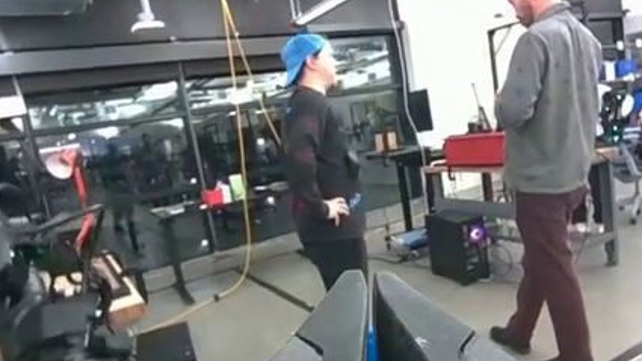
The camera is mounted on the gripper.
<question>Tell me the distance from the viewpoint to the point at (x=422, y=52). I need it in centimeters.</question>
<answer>About 571.4 cm.</answer>
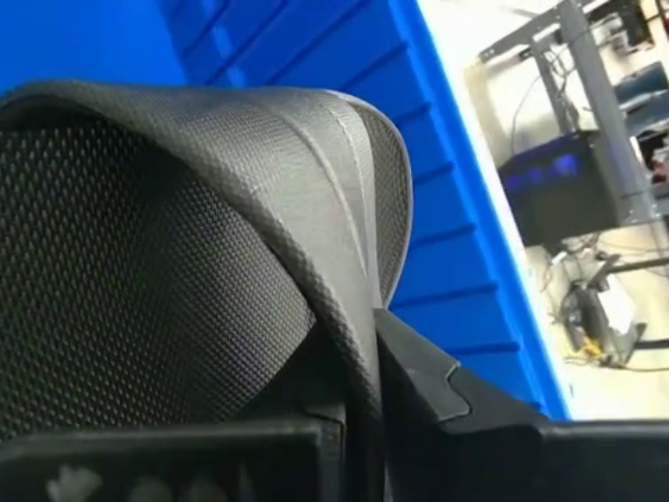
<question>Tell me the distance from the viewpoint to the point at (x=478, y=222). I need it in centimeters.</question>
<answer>About 23.1 cm.</answer>
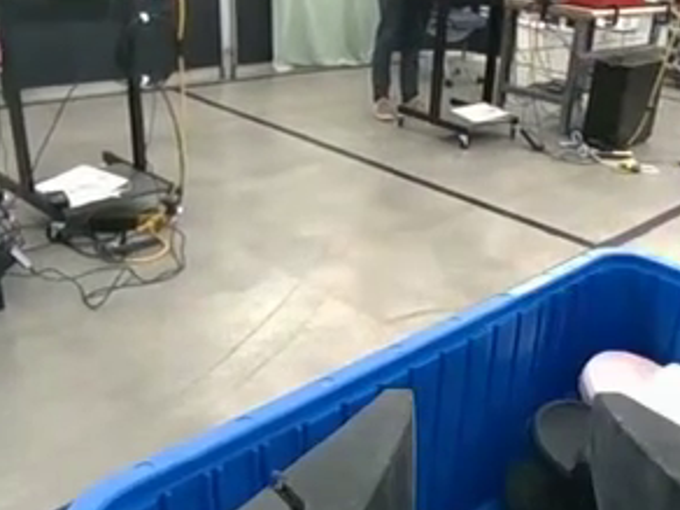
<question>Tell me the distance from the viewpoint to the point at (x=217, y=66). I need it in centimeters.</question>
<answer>About 564.5 cm.</answer>
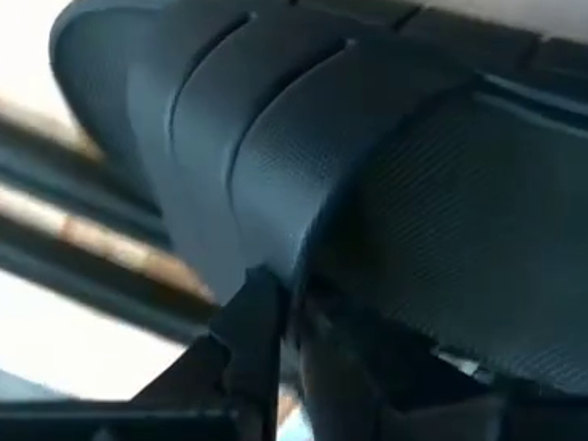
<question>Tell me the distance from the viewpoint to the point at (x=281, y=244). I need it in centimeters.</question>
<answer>About 10.5 cm.</answer>
